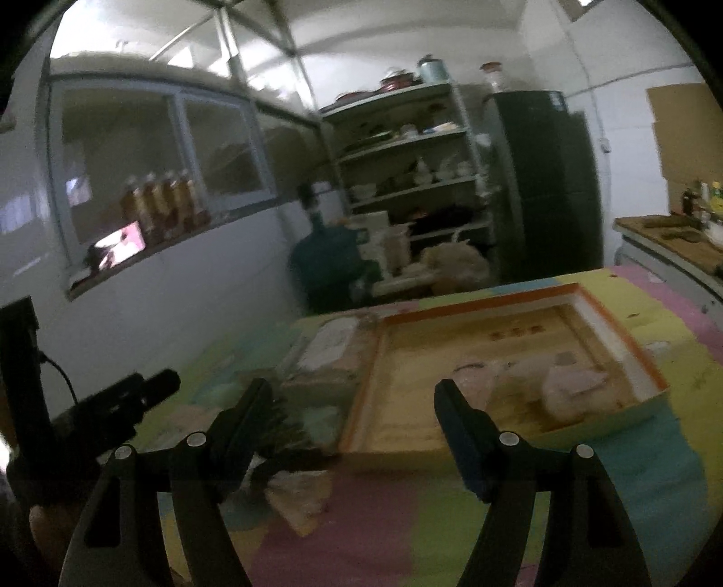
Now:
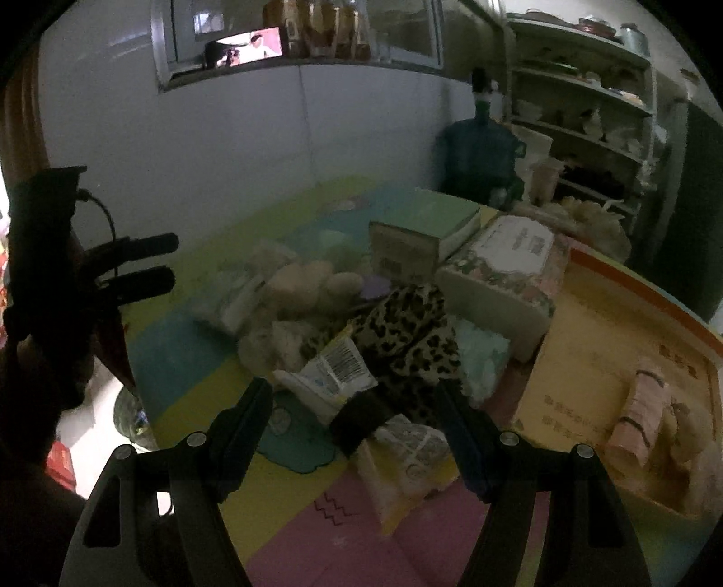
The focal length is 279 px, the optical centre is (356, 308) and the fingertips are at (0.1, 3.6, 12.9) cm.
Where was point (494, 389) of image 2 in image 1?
[333, 437]
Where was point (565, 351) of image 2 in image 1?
[395, 389]
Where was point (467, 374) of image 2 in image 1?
[311, 436]
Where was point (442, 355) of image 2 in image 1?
[292, 433]
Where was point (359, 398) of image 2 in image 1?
[256, 470]
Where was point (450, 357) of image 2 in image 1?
[298, 431]
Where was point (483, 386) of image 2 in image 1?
[325, 438]
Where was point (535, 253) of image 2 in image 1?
[339, 345]
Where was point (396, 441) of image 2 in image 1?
[282, 483]
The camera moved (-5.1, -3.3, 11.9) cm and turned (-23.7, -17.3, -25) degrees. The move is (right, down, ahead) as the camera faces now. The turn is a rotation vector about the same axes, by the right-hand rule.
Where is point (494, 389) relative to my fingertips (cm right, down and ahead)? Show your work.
Match in image 1: (333, 437)
Lens distortion: too large to triangulate
Depth ≈ 14.1 cm
Right of the camera ≈ 7.9 cm
Down from the camera ≈ 4.7 cm
Offset = (right, down, depth) - fingertips = (7.9, 4.7, 14.1) - (0.1, 3.6, 12.9) = (7.8, 1.1, 1.2) cm
Is that point where the fingertips would close? no
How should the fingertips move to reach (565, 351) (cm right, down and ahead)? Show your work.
Match in image 1: (395, 389)
Lens distortion: too large to triangulate
Depth ≈ 17.1 cm
Right of the camera ≈ 16.4 cm
Down from the camera ≈ 3.4 cm
Offset = (right, down, depth) - fingertips = (16.4, 3.4, 17.1) - (0.1, 3.6, 12.9) = (16.3, -0.2, 4.2) cm
Is that point where the fingertips would close? no
